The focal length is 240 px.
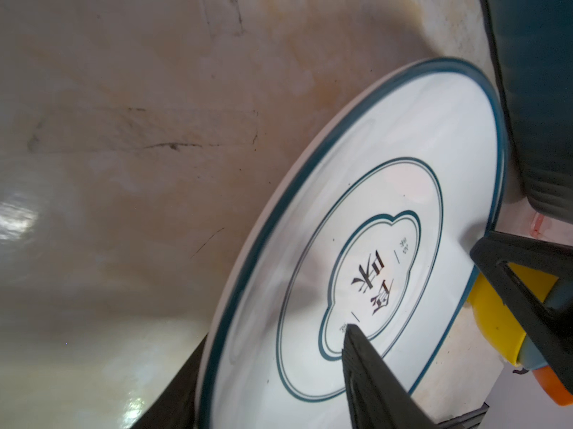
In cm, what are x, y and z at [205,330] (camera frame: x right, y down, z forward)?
(-3.8, 5.1, 11.5)

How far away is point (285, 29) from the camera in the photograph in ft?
0.29

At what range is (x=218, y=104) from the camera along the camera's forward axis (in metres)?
0.09

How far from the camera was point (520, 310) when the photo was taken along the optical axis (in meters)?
0.14

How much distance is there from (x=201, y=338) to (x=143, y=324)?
0.03 m

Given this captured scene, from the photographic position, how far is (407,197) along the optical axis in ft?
0.41

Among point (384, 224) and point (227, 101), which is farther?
point (384, 224)

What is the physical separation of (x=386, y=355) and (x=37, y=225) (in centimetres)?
20.2

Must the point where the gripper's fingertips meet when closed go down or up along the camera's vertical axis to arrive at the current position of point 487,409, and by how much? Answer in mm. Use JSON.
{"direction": "down", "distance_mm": 408}

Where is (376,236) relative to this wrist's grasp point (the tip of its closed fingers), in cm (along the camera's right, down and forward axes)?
(4.9, -3.7, 2.9)

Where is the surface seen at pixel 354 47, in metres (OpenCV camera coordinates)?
(0.029, -0.068, 0.103)

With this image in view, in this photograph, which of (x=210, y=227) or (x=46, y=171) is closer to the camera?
(x=46, y=171)

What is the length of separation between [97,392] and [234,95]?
12.3 centimetres

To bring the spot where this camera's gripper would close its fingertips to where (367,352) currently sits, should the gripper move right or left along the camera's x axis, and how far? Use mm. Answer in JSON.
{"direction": "right", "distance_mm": 29}

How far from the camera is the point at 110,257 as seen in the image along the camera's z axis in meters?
0.08

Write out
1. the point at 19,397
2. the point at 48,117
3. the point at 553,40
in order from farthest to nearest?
the point at 553,40 > the point at 19,397 > the point at 48,117

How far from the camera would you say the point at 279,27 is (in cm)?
8.6

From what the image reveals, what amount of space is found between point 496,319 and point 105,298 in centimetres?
32.0

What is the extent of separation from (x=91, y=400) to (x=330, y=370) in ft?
0.37

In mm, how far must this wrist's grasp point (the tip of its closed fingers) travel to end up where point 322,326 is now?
39

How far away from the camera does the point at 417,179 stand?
0.404ft

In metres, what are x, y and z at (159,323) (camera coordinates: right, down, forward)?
(-0.054, 0.043, 0.102)

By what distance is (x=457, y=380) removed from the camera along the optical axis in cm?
39.6

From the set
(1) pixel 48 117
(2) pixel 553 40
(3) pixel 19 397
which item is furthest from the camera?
(2) pixel 553 40

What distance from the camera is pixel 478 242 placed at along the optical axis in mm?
155

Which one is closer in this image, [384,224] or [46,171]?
[46,171]

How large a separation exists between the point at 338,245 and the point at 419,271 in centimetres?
8.3
